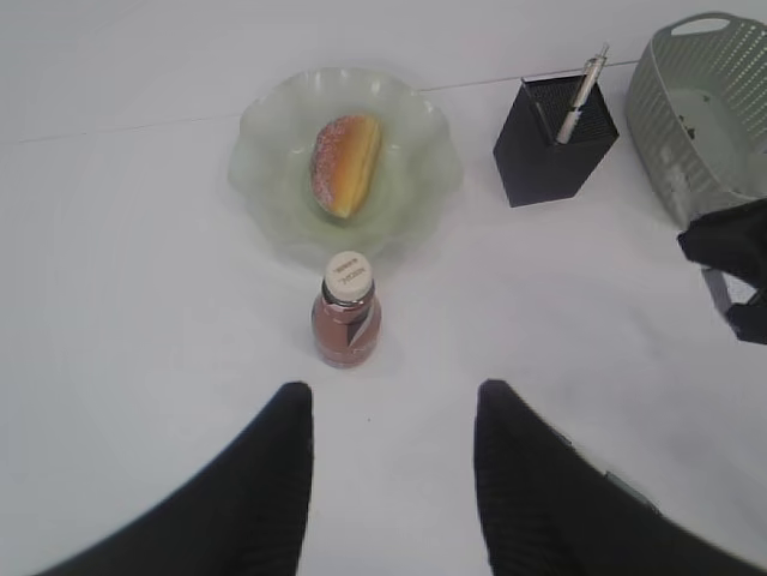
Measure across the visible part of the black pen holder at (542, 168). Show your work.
Real size ≈ 12.5 cm
Opposite edges: (494, 148), (615, 128)
Apparent size = sqrt((615 - 494)^2 + (148 - 128)^2) = 123 px
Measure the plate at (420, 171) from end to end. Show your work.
Real size ≈ 21.3 cm
Opposite edges: (257, 221), (436, 108)
Apparent size = sqrt((436 - 257)^2 + (221 - 108)^2) = 212 px
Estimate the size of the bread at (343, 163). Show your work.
Real size ≈ 10.1 cm
Opposite edges: (333, 213), (354, 116)
Apparent size = sqrt((354 - 333)^2 + (213 - 116)^2) = 99 px
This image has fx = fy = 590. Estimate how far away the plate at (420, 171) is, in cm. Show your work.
Distance from the camera = focal length * real size / apparent size = 590 * 21.3 / 212 = 59.3 cm
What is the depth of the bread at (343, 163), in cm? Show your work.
Distance from the camera = focal length * real size / apparent size = 590 * 10.1 / 99 = 60.2 cm
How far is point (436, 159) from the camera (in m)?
0.59
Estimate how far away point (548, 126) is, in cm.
52.2
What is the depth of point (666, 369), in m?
0.55
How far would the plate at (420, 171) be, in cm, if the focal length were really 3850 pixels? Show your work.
Distance from the camera = focal length * real size / apparent size = 3850 * 21.3 / 212 = 386.8 cm
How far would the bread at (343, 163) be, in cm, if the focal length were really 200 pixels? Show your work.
Distance from the camera = focal length * real size / apparent size = 200 * 10.1 / 99 = 20.4 cm
